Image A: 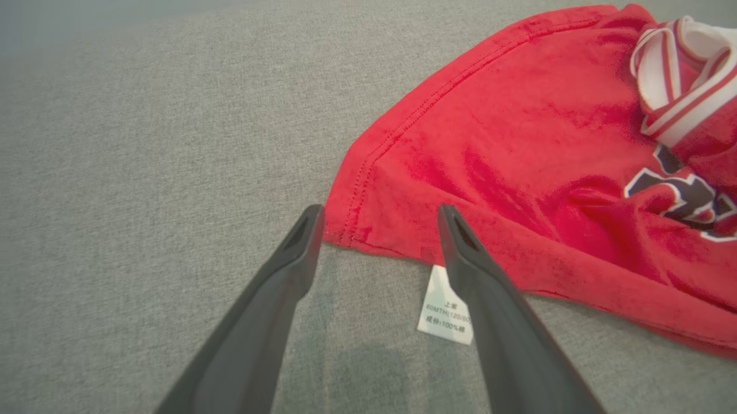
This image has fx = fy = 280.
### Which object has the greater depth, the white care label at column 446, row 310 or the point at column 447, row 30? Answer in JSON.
{"estimate": "point at column 447, row 30"}

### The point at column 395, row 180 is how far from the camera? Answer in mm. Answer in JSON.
{"estimate_mm": 145}

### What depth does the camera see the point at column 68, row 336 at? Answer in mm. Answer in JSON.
{"estimate_mm": 128}

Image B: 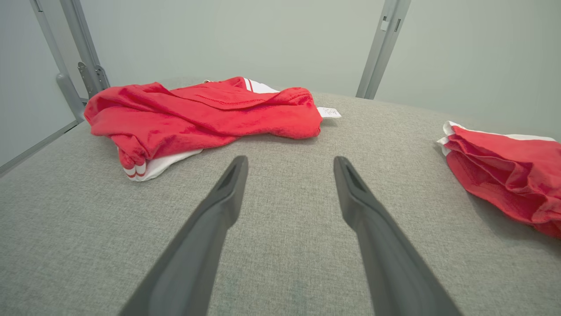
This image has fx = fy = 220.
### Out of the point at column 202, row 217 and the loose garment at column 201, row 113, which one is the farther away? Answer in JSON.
{"estimate": "loose garment at column 201, row 113"}

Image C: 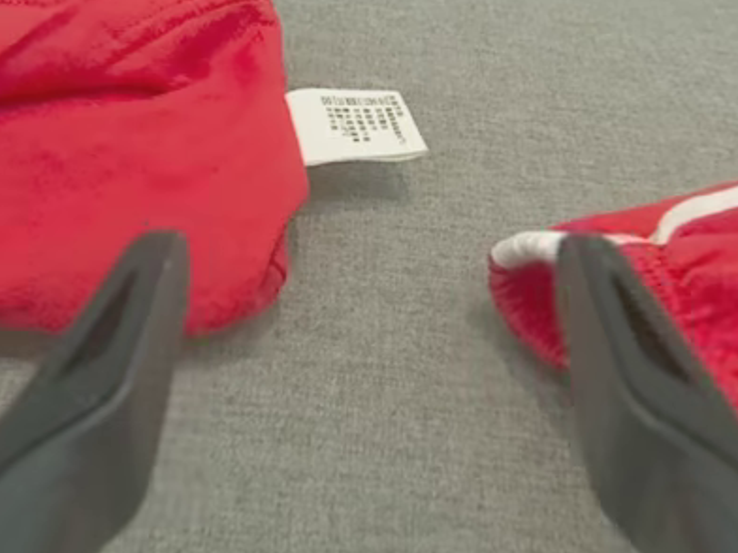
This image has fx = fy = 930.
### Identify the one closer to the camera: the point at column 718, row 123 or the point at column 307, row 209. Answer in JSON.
{"estimate": "point at column 307, row 209"}

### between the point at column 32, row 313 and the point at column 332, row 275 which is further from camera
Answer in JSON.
{"estimate": "point at column 332, row 275"}

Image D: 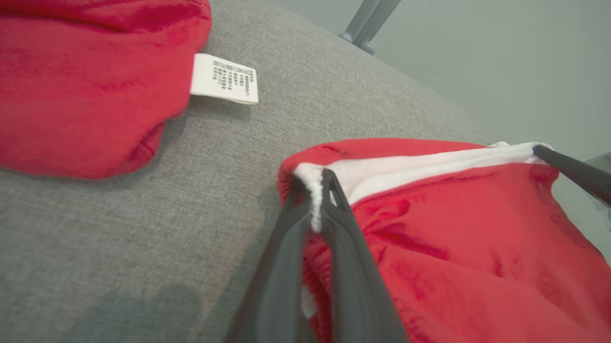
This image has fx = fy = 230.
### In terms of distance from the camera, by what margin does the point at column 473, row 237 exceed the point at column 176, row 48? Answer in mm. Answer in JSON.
{"estimate_mm": 46}

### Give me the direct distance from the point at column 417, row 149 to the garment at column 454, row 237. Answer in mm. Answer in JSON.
{"estimate_mm": 64}

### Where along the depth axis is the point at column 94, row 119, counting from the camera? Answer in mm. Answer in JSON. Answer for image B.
{"estimate_mm": 239}

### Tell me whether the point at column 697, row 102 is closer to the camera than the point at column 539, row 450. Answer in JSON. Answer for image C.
{"estimate": false}

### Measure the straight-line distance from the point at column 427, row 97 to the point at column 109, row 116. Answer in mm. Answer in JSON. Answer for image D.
{"estimate_mm": 284}

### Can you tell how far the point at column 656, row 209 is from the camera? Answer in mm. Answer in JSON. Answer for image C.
{"estimate_mm": 238}

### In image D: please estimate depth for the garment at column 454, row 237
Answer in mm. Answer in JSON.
{"estimate_mm": 148}

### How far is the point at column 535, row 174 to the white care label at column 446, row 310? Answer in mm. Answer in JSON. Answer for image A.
{"estimate_mm": 87}

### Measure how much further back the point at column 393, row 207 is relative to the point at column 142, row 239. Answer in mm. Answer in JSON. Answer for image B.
{"estimate_mm": 41}

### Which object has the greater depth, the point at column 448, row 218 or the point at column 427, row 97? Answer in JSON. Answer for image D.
{"estimate": "point at column 427, row 97"}

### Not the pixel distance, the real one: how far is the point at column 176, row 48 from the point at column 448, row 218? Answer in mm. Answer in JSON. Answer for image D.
{"estimate_mm": 190}

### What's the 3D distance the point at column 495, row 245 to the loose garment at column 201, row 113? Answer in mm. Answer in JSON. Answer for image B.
{"estimate_mm": 333}

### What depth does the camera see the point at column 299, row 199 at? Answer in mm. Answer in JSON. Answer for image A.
{"estimate_mm": 159}

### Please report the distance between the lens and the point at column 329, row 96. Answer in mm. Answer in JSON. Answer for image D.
{"estimate_mm": 177}

